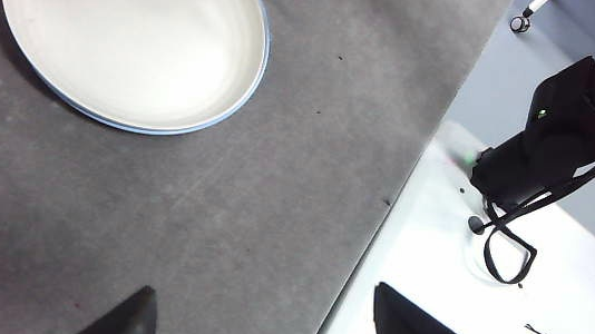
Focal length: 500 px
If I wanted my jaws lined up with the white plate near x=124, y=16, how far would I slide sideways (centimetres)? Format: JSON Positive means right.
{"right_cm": -12.1}

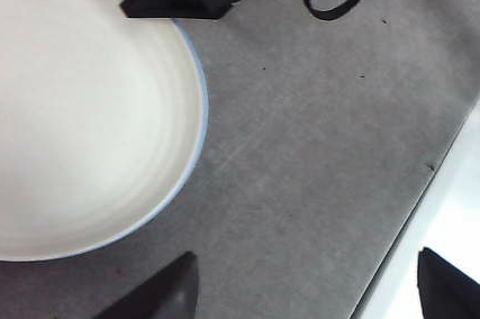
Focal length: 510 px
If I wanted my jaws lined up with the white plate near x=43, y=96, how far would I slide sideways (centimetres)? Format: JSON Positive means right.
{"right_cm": -16.7}

